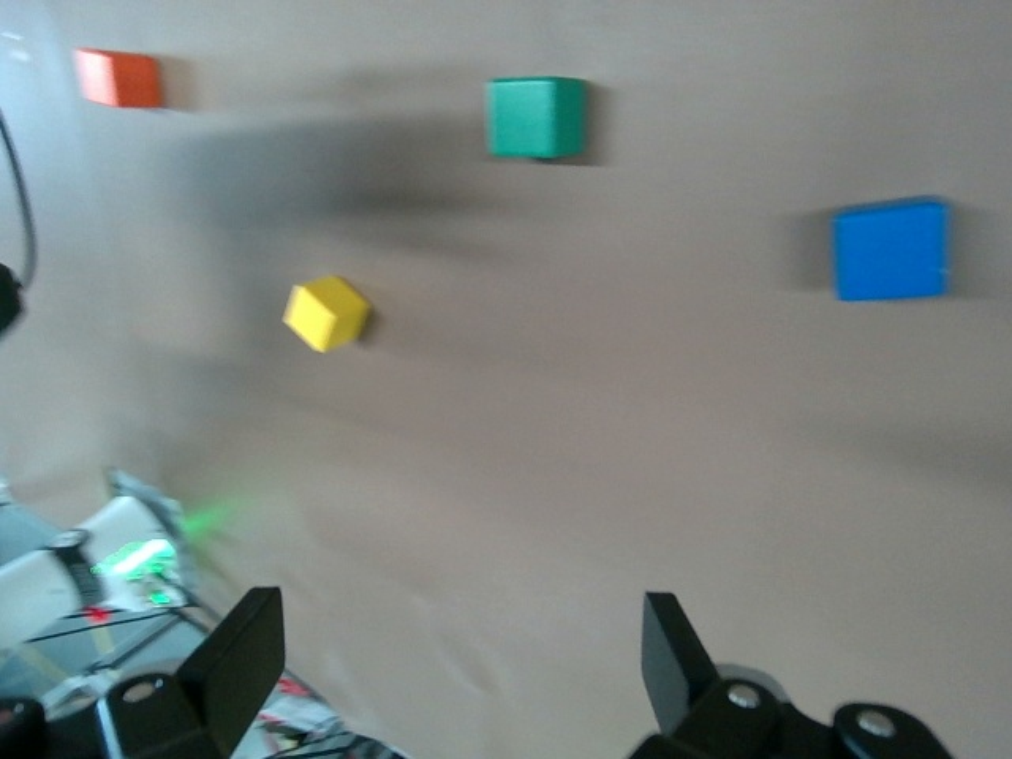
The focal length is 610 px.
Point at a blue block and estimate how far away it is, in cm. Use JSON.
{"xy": [891, 244], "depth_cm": 33.0}
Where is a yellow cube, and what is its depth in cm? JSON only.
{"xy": [324, 312], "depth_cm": 57.8}
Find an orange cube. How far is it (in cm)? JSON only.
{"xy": [120, 79], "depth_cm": 62.1}
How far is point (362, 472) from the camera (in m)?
0.710
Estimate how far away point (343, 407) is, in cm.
68.5
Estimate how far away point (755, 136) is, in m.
0.387
